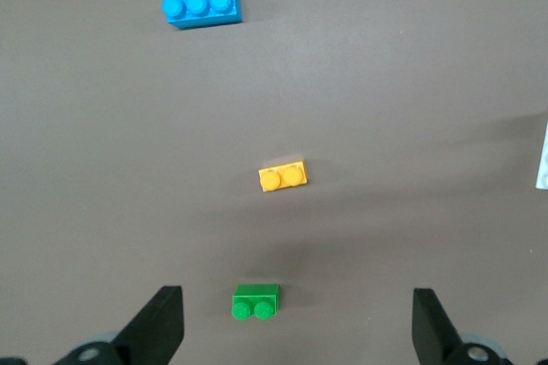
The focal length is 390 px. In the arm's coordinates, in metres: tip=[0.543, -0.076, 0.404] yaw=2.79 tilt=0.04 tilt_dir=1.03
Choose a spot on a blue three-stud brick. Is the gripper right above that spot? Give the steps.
Blue three-stud brick: at (217, 7)
Where the gripper would land: (319, 156)
Offset right in the image ~ -0.128 m
Offset up in the image ~ 0.207 m
Image right, in the arm's axes = (cos(yaw), sin(yaw)) = (cos(2.79), sin(2.79)) = (-0.939, 0.344)
Image up, in the arm's axes = (-sin(yaw), cos(yaw)) = (-0.344, -0.939)
Move = offset right * image right + offset up * image up = -0.128 * (-0.939, 0.344) + 0.207 * (-0.344, -0.939) = (0.049, -0.238) m
New position = tip + move = (0.543, -0.076) + (0.049, -0.238) = (0.592, -0.314) m
Distance to move = sqrt(0.049**2 + (-0.238)**2) = 0.243 m
Lined up (within 0.02 m)? 0.243 >= 0.02, so no
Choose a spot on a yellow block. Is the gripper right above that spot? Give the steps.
Yellow block: at (284, 175)
Where the gripper would land: (319, 156)
Offset right in the image ~ -0.048 m
Offset up in the image ~ -0.020 m
Image right, in the arm's axes = (cos(yaw), sin(yaw)) = (cos(2.79), sin(2.79)) = (-0.939, 0.344)
Image up, in the arm's axes = (-sin(yaw), cos(yaw)) = (-0.344, -0.939)
Move = offset right * image right + offset up * image up = -0.048 * (-0.939, 0.344) + (-0.020) * (-0.344, -0.939) = (0.052, 0.002) m
New position = tip + move = (0.543, -0.076) + (0.052, 0.002) = (0.595, -0.074) m
Distance to move = sqrt(0.052**2 + 0.002**2) = 0.052 m
Lined up (within 0.02 m)? 0.052 >= 0.02, so no
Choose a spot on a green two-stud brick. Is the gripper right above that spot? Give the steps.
Green two-stud brick: at (257, 300)
Where the gripper would land: (319, 156)
Offset right in the image ~ -0.095 m
Offset up in the image ~ -0.203 m
Image right, in the arm's axes = (cos(yaw), sin(yaw)) = (cos(2.79), sin(2.79)) = (-0.939, 0.344)
Image up, in the arm's axes = (-sin(yaw), cos(yaw)) = (-0.344, -0.939)
Move = offset right * image right + offset up * image up = -0.095 * (-0.939, 0.344) + (-0.203) * (-0.344, -0.939) = (0.159, 0.158) m
New position = tip + move = (0.543, -0.076) + (0.159, 0.158) = (0.702, 0.082) m
Distance to move = sqrt(0.159**2 + 0.158**2) = 0.224 m
Lined up (within 0.02 m)? 0.224 >= 0.02, so no
